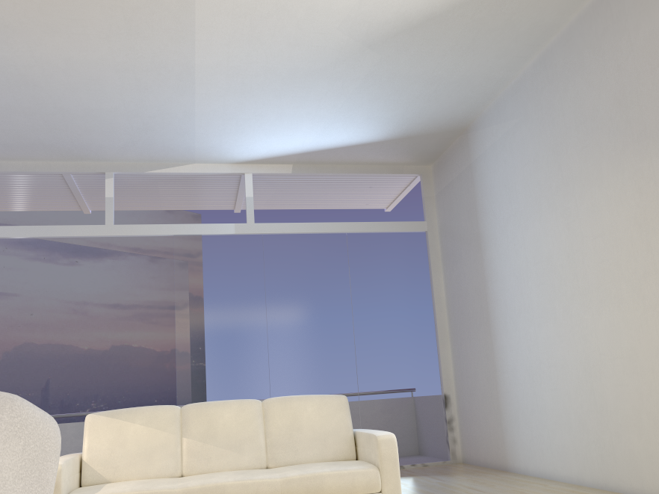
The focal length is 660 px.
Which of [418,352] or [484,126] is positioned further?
[418,352]

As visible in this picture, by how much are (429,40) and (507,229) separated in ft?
6.45

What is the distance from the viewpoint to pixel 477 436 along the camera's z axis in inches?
278

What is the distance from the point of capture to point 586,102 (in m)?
5.00

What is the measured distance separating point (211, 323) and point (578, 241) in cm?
402

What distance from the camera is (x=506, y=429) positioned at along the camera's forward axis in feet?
20.9

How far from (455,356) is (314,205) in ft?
9.97

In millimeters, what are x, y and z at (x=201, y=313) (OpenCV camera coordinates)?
(-1412, 735, 7341)

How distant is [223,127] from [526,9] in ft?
10.4

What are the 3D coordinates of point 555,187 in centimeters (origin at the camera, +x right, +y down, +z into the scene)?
(187, -49, 545)

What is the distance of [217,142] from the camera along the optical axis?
23.4ft

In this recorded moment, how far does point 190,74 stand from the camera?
5.68 metres

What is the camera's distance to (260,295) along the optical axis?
751 centimetres

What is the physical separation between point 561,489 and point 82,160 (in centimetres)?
582

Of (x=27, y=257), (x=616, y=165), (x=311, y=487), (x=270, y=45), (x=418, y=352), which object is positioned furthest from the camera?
(x=27, y=257)

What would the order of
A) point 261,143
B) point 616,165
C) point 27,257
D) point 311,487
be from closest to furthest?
point 311,487 < point 616,165 < point 261,143 < point 27,257

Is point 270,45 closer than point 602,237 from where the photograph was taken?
No

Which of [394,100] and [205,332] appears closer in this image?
[394,100]

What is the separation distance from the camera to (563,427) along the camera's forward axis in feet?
17.6

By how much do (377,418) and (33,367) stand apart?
687 centimetres

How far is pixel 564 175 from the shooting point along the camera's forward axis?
5313 mm

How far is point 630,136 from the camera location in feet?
14.7

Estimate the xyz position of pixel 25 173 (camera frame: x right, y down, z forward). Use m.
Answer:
(-3.32, -0.80, 7.35)
